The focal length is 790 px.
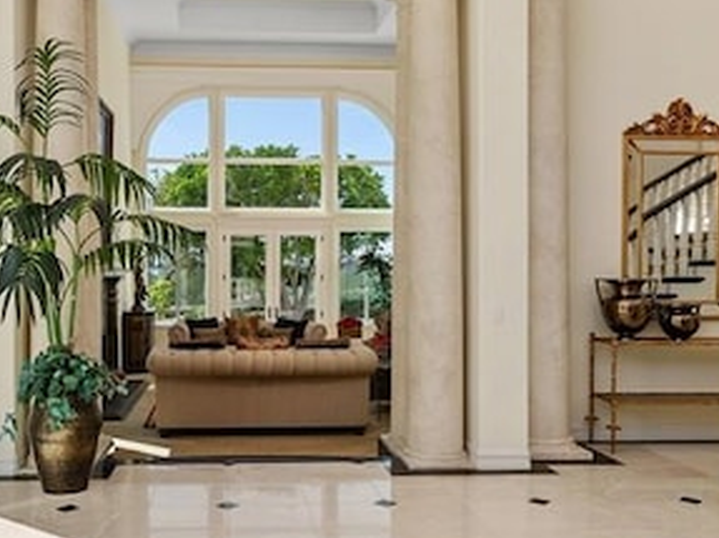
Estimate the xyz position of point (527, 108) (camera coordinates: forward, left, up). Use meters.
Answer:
(5.70, -1.14, 1.12)

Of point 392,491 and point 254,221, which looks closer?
point 392,491

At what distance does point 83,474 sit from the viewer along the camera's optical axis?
4.68 metres

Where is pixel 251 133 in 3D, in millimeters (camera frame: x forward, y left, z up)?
(11419, 1611, 1983)

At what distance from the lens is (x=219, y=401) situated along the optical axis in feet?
21.4

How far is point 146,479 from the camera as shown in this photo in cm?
504

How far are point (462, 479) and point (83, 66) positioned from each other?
3.81 m

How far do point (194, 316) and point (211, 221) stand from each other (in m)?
1.43

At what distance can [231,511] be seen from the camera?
4422 mm

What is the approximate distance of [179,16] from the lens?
10.2 meters

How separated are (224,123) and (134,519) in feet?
25.9

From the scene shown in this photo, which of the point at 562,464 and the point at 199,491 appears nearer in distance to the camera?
the point at 199,491

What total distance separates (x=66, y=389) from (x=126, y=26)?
7.04m

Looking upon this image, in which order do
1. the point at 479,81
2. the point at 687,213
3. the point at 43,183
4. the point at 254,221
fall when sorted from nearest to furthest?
1. the point at 43,183
2. the point at 479,81
3. the point at 687,213
4. the point at 254,221

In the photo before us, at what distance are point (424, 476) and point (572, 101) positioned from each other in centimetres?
314

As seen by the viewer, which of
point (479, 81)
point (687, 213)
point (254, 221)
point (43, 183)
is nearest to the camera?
point (43, 183)

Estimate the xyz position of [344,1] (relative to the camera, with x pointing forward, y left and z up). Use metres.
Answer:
(10.64, 0.24, 3.61)

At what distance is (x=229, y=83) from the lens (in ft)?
36.6

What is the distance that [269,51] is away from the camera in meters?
11.1

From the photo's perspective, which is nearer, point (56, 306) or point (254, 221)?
point (56, 306)

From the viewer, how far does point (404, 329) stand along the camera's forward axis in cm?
592

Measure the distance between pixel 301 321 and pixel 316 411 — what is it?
9.31 ft

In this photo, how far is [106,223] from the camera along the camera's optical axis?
4583mm
